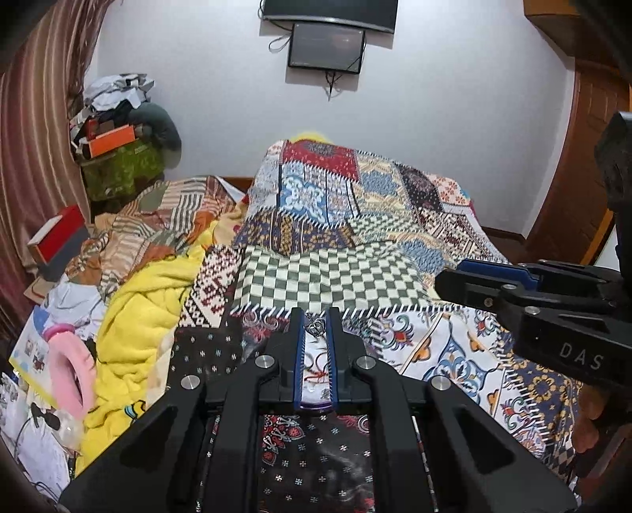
From point x=433, y=134, how far is point x=314, y=324? Answer in m. Just the number. 1.54
From point x=431, y=281, how far is point x=459, y=180? Answer in m. Just the number. 1.56
From point x=377, y=129, how far is point x=480, y=89? Answer in m. Just the number. 0.83
I need to know if point x=433, y=134 is closer than 0.81m to the camera. Nope
Given point x=480, y=89 and point x=431, y=281, return the one closer to the camera. point x=431, y=281
